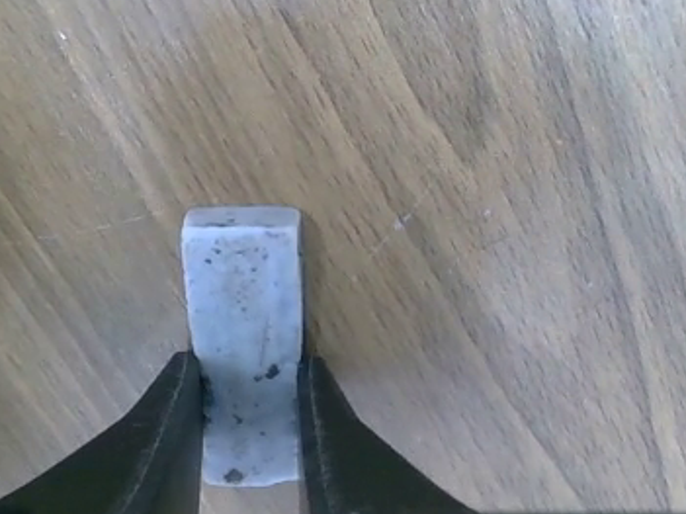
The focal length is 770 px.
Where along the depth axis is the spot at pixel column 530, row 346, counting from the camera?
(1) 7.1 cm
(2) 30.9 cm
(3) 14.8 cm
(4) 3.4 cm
3

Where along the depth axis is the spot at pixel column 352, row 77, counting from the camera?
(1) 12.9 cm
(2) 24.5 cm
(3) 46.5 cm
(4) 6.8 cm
1

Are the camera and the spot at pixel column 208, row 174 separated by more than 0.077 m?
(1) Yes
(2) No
1

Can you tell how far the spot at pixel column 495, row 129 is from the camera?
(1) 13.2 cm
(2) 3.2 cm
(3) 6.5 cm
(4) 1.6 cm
1

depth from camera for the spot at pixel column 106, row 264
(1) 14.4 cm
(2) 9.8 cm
1

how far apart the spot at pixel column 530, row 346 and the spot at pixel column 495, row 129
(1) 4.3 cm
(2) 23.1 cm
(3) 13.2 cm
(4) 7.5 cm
1

